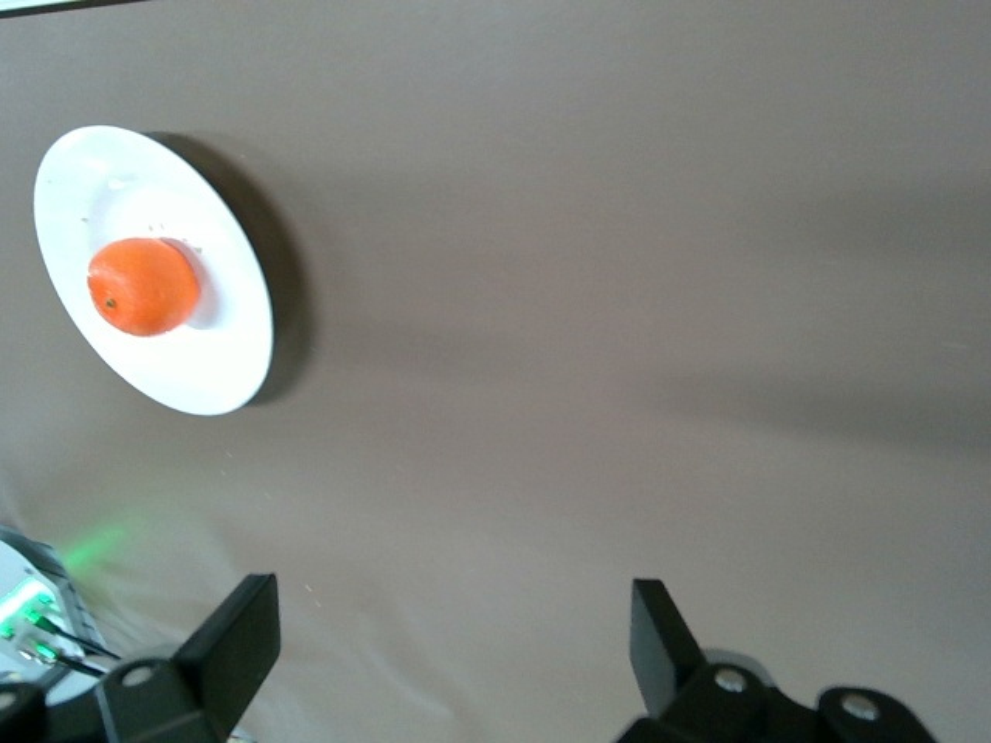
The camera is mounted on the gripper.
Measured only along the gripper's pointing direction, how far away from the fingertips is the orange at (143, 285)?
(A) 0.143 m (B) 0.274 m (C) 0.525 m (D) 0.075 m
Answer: B
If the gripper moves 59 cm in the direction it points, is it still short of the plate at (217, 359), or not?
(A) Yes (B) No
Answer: B
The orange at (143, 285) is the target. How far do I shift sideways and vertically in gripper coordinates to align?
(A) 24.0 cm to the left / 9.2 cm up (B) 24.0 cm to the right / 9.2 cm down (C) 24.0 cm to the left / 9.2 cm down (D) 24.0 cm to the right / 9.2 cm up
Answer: A
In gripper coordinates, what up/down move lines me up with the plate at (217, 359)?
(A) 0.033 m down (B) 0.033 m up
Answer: B
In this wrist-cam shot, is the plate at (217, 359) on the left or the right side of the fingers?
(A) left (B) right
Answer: A
